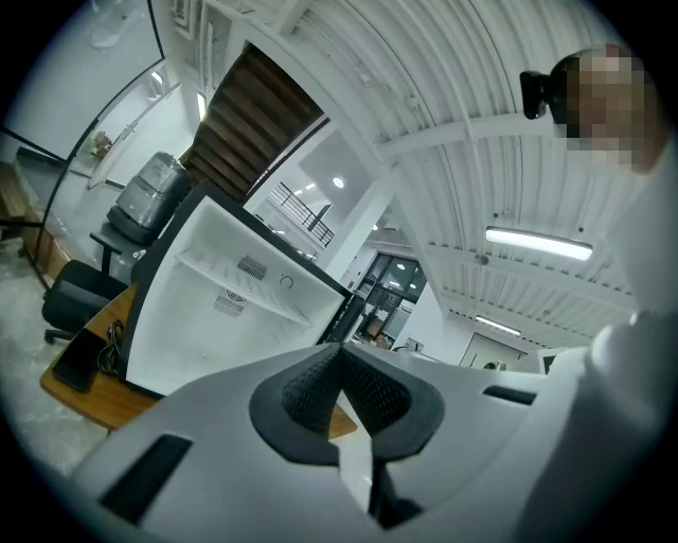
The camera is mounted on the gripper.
the spot at pixel (x=377, y=177) z-depth: 67.9 inches
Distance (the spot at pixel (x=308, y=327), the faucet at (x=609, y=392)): no faucet visible
thin white shelf in view: yes
